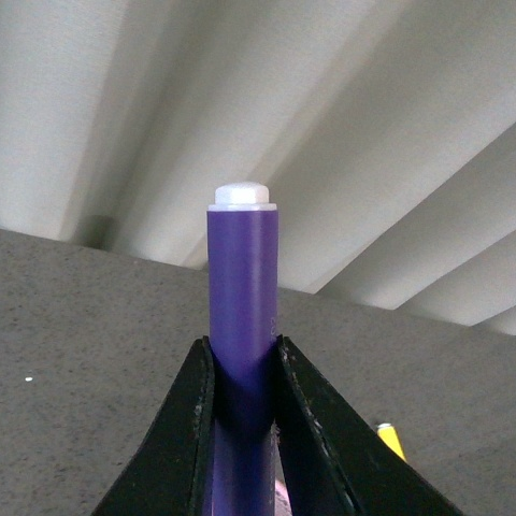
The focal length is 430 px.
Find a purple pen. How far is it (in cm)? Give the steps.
Pixel: (242, 215)
Edges: (212, 349), (272, 349)
Apparent size = 272 - 212 = 60 px
Actual size ~ 1.2 cm
Depth = focal length * actual size / apparent size = 430 * 1.2 / 60 = 8.6 cm
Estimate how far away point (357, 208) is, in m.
0.420
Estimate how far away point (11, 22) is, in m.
0.261
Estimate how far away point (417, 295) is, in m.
0.603
